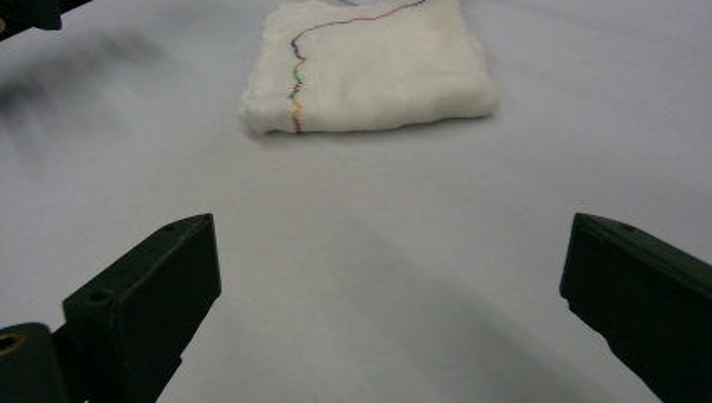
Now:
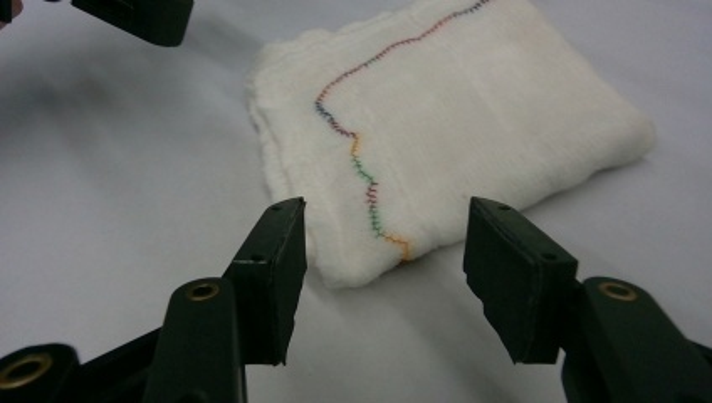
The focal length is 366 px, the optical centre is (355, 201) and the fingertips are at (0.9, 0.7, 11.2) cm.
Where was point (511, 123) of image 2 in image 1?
[399, 70]
